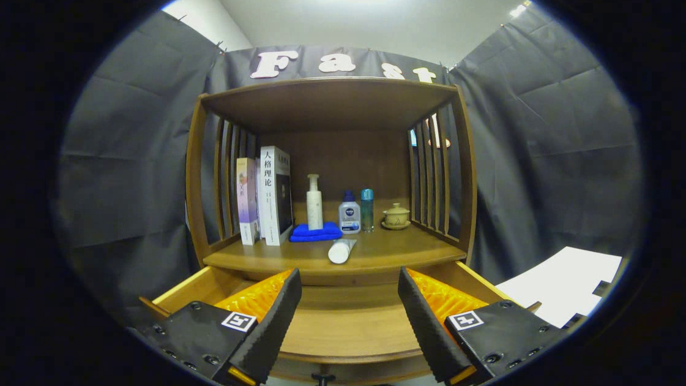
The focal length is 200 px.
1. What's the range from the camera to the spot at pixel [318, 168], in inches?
Roughly 25.9in
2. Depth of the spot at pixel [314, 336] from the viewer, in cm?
Roughly 23.9cm
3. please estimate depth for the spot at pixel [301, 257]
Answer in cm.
Roughly 37.8cm
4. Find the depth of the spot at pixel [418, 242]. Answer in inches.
Roughly 16.9in
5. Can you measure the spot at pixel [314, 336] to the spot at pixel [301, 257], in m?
Roughly 0.185m
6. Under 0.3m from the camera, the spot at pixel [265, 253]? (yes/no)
No
